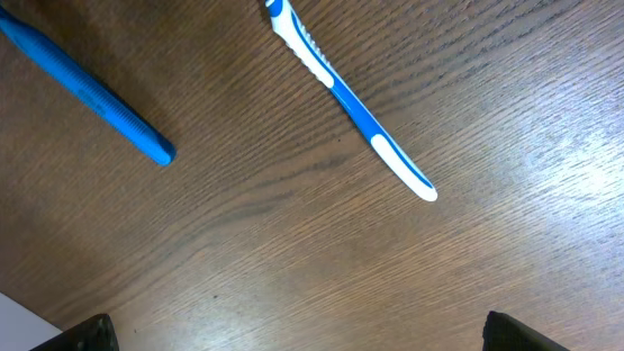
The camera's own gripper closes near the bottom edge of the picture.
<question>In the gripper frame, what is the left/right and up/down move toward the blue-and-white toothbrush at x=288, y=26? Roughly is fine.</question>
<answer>Left 2 millimetres / up 75 millimetres.</answer>
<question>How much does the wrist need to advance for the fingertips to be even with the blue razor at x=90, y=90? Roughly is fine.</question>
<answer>107 millimetres.</answer>
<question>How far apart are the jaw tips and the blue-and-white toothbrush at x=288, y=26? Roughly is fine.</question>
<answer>123 millimetres.</answer>
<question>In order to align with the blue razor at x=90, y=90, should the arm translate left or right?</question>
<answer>Left.</answer>
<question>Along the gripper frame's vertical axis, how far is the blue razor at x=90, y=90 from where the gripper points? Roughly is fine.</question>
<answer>Up 47 millimetres.</answer>
